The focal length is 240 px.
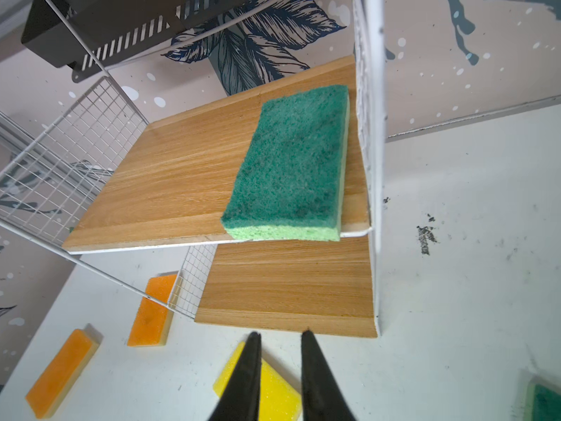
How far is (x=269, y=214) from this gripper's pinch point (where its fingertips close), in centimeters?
5.8

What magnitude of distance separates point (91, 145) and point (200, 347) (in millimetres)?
574

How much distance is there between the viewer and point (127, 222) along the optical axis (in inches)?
8.58

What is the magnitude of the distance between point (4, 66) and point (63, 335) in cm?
53.7

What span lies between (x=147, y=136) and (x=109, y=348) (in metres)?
0.391

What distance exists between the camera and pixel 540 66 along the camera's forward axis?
1.335ft

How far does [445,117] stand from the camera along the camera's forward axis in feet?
1.610

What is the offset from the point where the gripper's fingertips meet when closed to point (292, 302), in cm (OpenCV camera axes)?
(1.9, 8.3, 27.1)

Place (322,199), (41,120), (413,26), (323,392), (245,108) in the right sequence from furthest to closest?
(41,120)
(413,26)
(245,108)
(322,199)
(323,392)

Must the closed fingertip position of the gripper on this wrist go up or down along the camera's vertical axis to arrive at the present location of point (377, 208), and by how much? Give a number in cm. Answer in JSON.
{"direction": "up", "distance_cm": 5.0}

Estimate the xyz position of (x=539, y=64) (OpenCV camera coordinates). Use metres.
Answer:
(0.450, -0.238, 0.405)

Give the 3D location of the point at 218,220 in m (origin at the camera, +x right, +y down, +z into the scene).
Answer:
(-0.045, 0.007, 0.174)

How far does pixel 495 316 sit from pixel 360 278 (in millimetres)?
158

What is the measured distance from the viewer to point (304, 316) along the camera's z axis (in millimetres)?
347

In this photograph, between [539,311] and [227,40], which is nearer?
[539,311]

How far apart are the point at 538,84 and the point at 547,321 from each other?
16.00 inches

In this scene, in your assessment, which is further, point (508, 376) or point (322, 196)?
point (508, 376)

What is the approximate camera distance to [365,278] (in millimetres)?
348

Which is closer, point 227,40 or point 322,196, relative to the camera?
point 322,196

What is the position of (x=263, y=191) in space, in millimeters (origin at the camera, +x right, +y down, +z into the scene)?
(-10, -11, 142)

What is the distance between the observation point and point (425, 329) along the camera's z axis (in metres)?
0.303

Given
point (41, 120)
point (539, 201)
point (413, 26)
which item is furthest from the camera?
point (41, 120)

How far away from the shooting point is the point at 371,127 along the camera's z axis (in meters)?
0.084

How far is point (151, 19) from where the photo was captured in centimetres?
26.4

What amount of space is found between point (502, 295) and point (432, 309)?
0.273 feet

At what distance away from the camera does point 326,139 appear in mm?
146

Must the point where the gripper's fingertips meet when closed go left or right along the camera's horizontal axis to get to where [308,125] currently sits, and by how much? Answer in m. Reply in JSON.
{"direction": "right", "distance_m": 0.020}
